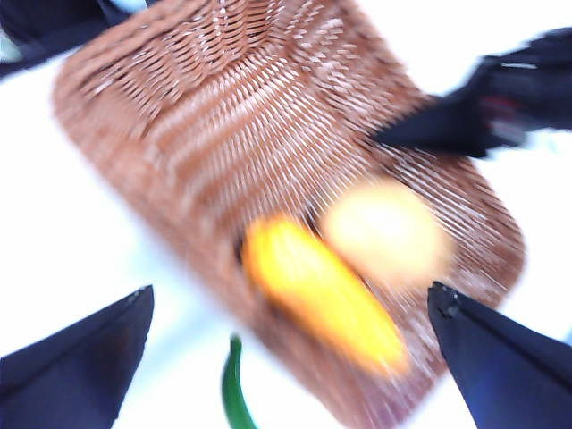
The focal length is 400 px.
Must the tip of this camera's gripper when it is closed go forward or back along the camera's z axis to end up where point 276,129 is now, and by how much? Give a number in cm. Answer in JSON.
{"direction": "forward", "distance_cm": 20.4}

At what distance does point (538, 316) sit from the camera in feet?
1.374

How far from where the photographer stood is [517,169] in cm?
48.8

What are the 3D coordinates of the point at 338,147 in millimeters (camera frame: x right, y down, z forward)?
(39, -57, 347)

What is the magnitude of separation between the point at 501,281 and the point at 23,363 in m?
0.333

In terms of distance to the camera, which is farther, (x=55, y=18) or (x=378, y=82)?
(x=55, y=18)

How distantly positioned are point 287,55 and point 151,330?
0.874 ft

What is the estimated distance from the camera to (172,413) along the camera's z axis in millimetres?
82

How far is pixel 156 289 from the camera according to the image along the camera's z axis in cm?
36.3

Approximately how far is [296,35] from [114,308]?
299 millimetres

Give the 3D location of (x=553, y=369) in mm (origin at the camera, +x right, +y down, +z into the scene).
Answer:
(41, 24, 64)

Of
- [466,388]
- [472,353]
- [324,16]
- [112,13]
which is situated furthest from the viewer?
[112,13]

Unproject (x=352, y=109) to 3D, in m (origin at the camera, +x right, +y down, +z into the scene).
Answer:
(0.051, -0.090, 0.346)

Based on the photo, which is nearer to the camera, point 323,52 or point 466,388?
point 466,388

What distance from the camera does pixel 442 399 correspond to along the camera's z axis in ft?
0.234

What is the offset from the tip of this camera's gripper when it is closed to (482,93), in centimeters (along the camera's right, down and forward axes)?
(12.6, -10.8, 13.8)

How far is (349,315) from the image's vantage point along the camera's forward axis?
0.858 ft

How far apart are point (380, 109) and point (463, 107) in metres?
0.073

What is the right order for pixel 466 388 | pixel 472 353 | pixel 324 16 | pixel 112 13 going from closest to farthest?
pixel 466 388
pixel 472 353
pixel 324 16
pixel 112 13

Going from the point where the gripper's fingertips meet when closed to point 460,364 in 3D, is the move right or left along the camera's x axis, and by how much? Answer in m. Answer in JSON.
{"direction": "right", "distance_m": 0.034}

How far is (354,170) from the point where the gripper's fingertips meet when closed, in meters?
0.227

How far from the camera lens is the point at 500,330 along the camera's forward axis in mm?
78

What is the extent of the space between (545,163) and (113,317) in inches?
21.69

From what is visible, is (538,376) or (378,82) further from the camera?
(378,82)

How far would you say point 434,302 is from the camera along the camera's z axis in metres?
0.106

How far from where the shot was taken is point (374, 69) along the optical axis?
0.324m

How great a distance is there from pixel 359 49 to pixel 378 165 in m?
0.095
